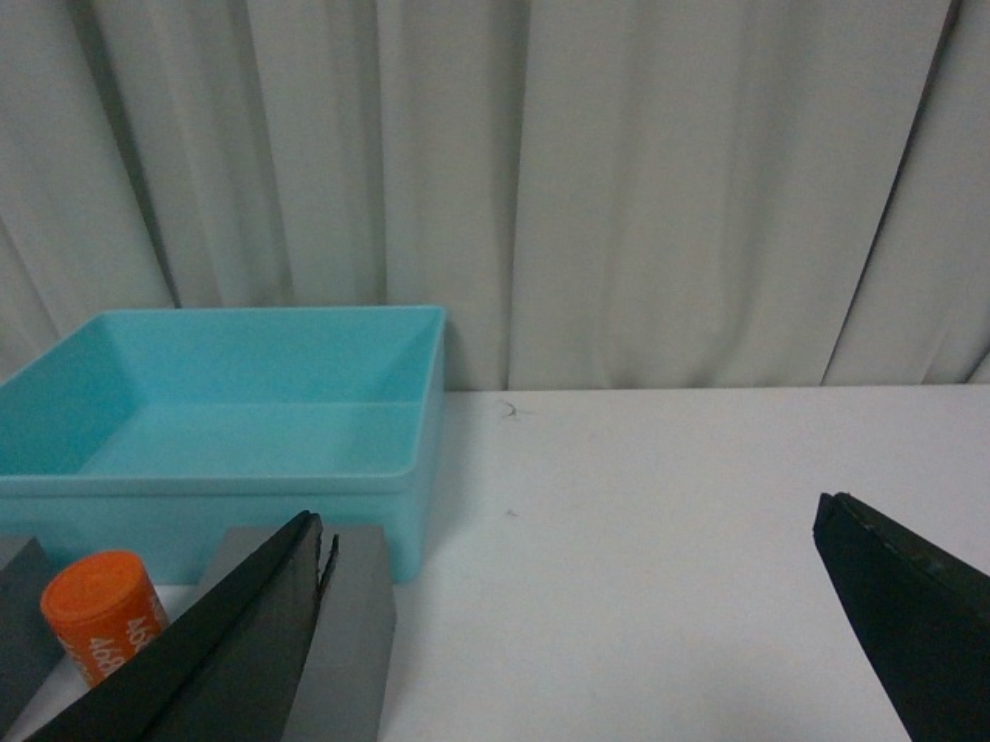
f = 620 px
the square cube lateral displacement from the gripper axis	3.0 in left
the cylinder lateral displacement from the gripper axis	8.0 in left
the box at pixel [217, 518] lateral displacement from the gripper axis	7.1 in left
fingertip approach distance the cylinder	5.1 in
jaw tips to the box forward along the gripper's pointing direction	8.1 in
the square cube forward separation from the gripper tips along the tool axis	4.8 in
